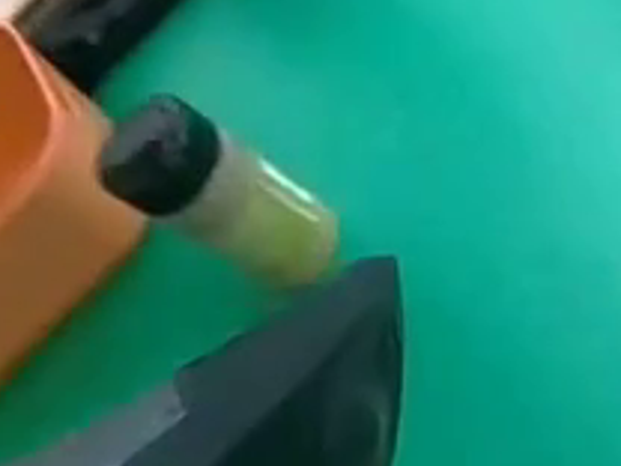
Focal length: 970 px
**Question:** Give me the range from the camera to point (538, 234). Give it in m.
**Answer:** around 0.406 metres

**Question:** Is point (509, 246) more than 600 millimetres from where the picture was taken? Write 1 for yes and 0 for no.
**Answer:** 0

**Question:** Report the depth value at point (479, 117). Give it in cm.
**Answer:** around 45.1 centimetres

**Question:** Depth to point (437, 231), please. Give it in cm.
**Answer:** around 43.8 centimetres

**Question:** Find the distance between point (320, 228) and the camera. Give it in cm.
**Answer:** around 45.5 centimetres

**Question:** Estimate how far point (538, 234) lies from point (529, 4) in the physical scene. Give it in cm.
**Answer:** around 12.7 centimetres

